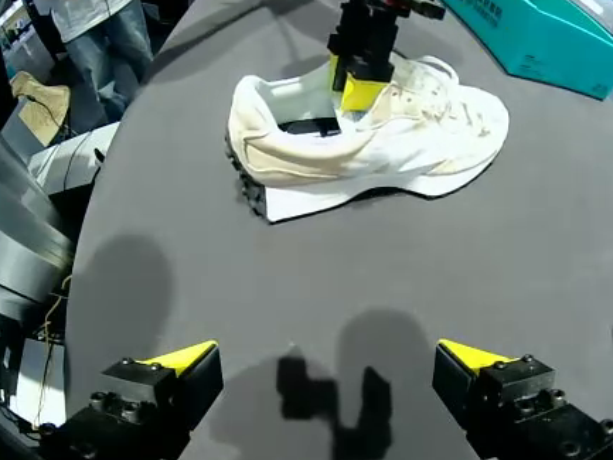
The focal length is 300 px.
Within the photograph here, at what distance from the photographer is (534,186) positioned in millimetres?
270

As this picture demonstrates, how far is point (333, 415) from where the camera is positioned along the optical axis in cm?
19.7

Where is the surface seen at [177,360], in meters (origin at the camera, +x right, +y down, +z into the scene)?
(-0.045, 0.044, 0.090)

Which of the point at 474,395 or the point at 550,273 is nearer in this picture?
the point at 474,395

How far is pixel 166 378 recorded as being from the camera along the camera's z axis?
70 mm

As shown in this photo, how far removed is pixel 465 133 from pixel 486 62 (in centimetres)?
28.7

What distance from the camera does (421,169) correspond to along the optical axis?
245 millimetres

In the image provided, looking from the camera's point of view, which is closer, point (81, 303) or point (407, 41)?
point (81, 303)

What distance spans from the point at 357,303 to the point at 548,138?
1.171 ft

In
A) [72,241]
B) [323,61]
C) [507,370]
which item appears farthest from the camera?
[72,241]

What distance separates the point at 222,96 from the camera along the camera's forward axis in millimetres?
364

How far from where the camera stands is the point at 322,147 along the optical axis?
0.685 ft

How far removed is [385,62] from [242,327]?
0.229 meters

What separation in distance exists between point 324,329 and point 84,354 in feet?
0.818

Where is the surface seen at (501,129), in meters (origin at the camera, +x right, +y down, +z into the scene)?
(0.197, -0.105, 0.247)

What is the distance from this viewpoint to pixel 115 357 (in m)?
0.225

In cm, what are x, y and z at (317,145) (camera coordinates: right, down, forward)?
(0.8, -6.1, 20.8)

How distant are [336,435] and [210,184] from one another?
10.27 inches

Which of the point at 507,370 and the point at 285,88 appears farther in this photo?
the point at 285,88

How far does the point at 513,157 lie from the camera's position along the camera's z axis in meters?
0.290

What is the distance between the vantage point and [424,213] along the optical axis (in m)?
0.266

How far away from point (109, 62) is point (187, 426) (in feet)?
4.722

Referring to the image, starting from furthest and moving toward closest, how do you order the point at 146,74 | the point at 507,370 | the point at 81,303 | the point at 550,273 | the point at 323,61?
the point at 146,74 > the point at 323,61 > the point at 81,303 > the point at 550,273 > the point at 507,370
